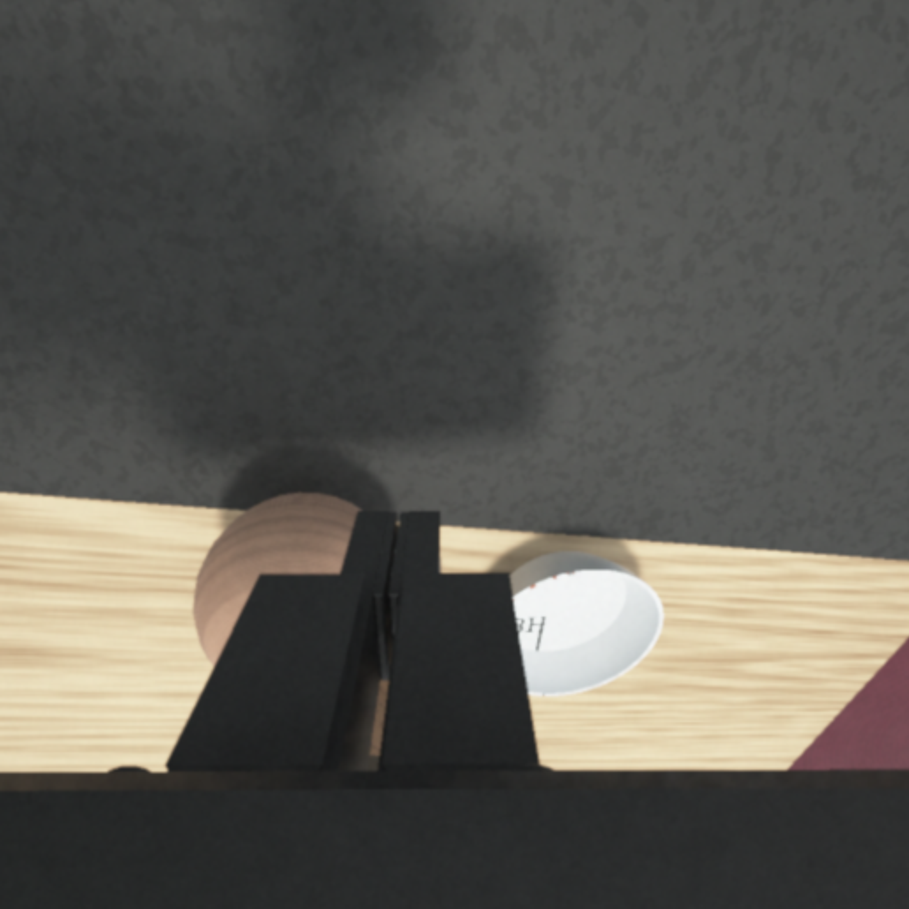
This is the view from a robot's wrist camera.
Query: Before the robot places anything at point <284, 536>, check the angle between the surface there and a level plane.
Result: 76°
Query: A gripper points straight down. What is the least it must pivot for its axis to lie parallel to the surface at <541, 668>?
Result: 26°
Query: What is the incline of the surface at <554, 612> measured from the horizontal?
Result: 0°
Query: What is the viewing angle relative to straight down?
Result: 33°
